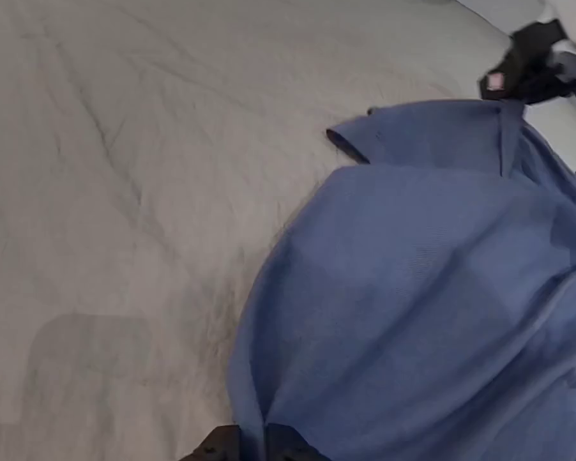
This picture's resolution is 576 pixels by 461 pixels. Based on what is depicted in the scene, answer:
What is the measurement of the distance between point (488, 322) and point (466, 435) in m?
0.061

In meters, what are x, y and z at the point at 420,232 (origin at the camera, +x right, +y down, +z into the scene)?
(0.072, 0.000, 0.190)

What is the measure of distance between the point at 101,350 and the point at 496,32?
1.252 metres

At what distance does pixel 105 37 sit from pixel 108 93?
7.6cm

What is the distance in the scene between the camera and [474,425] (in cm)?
14.3

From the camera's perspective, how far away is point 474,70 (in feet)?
1.557

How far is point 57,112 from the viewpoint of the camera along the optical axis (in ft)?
0.552

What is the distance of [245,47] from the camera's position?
26.4 centimetres

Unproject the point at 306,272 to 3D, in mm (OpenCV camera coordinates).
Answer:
(8, 19, 162)

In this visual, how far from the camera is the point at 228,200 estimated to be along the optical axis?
0.557ft

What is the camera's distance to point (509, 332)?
0.559ft

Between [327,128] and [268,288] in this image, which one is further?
[327,128]

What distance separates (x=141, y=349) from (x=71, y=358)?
0.027 meters

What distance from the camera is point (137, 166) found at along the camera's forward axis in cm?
16.4

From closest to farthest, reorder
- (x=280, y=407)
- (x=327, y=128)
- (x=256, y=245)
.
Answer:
1. (x=280, y=407)
2. (x=256, y=245)
3. (x=327, y=128)

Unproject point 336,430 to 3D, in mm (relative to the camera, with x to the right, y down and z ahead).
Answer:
(21, 79, 130)

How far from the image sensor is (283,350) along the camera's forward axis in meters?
0.141

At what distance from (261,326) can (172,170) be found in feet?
0.283

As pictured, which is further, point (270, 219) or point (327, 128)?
point (327, 128)

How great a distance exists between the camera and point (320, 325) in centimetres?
14.9

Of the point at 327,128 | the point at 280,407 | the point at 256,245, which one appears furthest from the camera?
the point at 327,128

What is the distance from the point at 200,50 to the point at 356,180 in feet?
0.497
